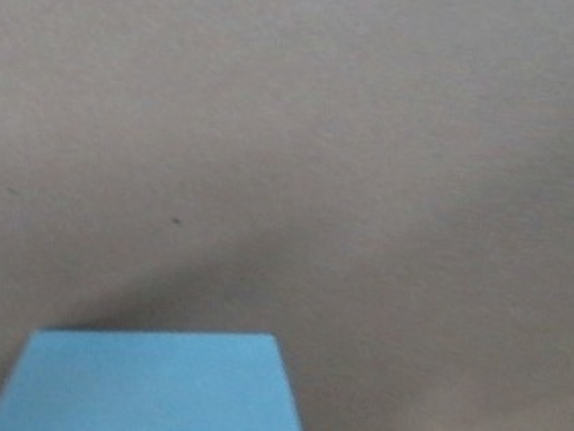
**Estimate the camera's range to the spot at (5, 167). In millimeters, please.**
Maybe 178 millimeters.

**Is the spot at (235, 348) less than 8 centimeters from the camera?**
Nope

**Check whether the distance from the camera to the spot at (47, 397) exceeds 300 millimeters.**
Nope

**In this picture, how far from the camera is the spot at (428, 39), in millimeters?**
That's 184 millimeters.

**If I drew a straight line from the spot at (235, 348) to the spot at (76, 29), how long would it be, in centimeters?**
Somewhere around 8.2 centimeters.

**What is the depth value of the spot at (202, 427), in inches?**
5.6 inches or so.

